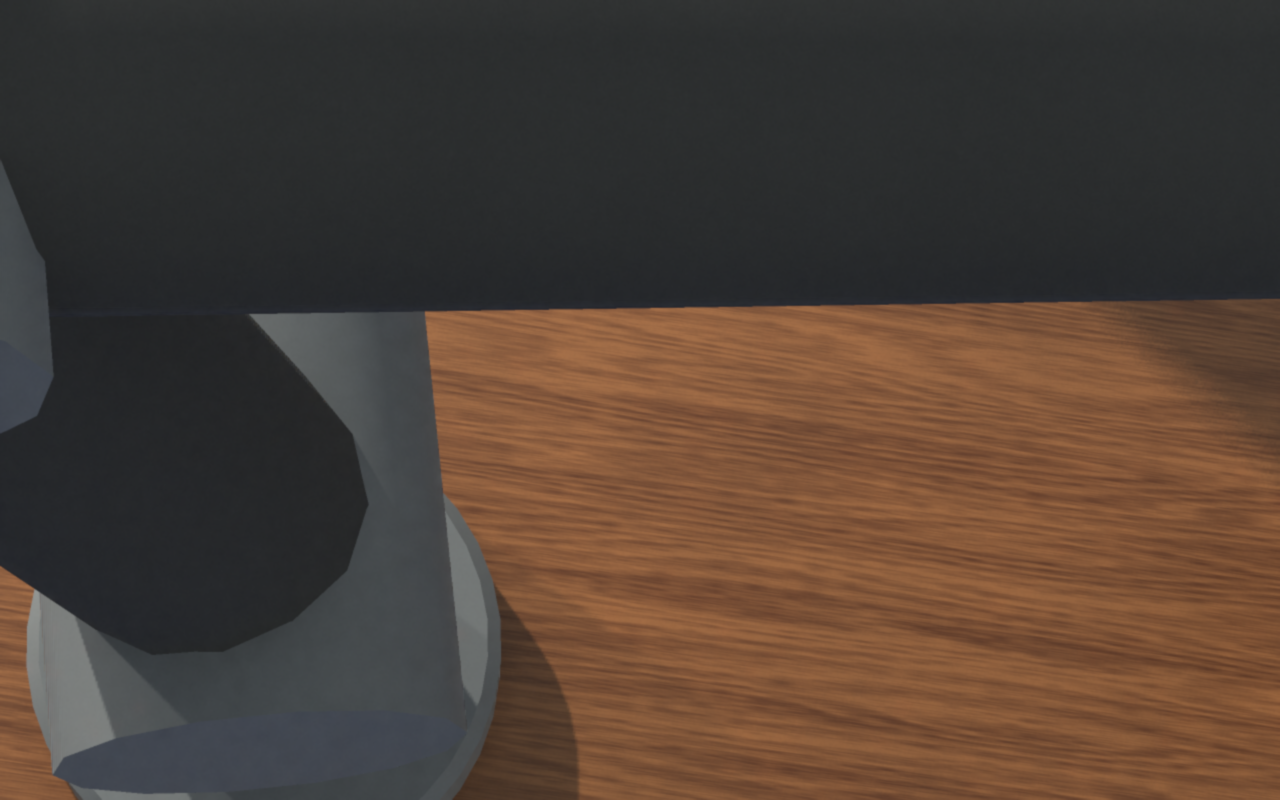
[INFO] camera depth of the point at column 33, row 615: 116.0 centimetres
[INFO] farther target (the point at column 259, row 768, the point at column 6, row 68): the point at column 259, row 768
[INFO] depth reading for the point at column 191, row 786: 105.0 centimetres
